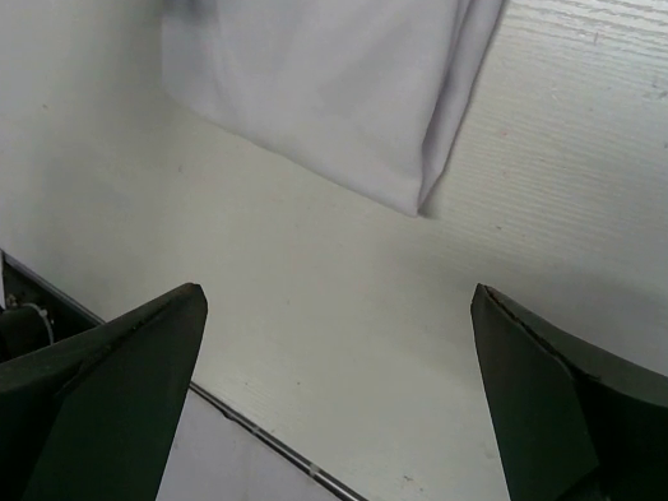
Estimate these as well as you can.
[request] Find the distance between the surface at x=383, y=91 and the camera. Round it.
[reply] 29 centimeters
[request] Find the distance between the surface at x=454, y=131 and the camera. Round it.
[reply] 28 centimeters
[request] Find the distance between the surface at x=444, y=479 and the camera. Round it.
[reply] 35 centimeters
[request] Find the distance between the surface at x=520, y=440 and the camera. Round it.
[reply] 11 centimeters
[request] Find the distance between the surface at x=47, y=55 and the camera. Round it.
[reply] 48 centimeters
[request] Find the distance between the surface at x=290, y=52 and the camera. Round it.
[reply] 32 centimeters
